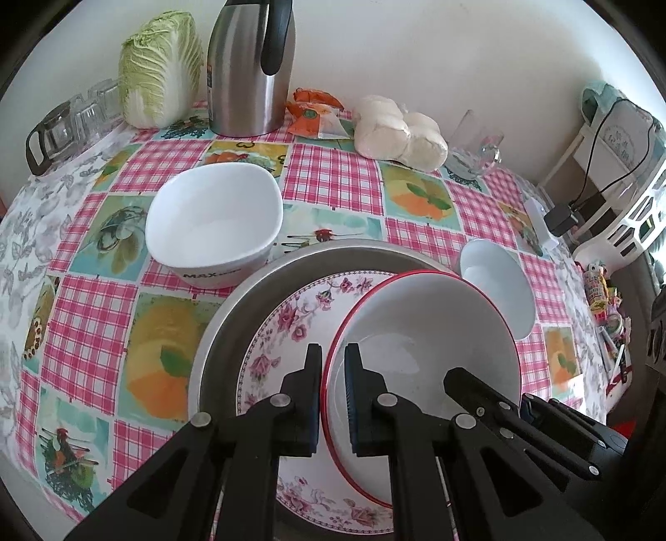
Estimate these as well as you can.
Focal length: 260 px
The picture puts the pink floral plate seen at 291,316 at a depth of 165 mm.
The picture puts the white squarish bowl seen at 214,221 at a depth of 233 mm.
The picture puts the grey metal pan seen at 233,308 at a depth of 150 mm.
The picture puts the pale blue bowl seen at 500,283 at a depth of 247 mm.
The picture puts the surface at 136,181 at a depth of 242 mm.
The picture puts the surface at 261,381 at a depth of 144 mm.
